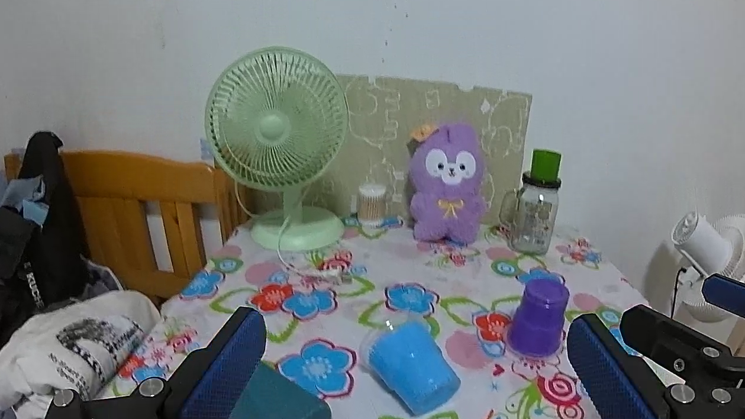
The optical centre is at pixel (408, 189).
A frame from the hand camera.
Q1. Tell me the x, y and z of the fuzzy purple plush rabbit as seen from the camera, in m, with x right, y down, z forward.
A1. (0.061, -0.001, 0.644)

